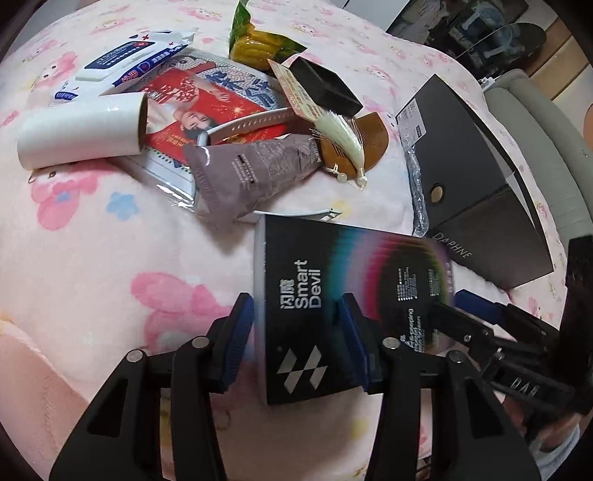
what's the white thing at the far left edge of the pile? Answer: a white cardboard-like tube
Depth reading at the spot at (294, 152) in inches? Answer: 5.7 in
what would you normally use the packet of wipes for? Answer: it's for wiping hands or surfaces clean.
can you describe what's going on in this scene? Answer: a black gripper is reaching toward a black box with a rainbow-like design, on a pale pink patterned cloth. behind it there's a pile of packets, a white tube and other small items, with another black box off to the right. a greenish-grey seat is visible in the background.
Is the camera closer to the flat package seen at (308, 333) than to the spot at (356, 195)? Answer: yep
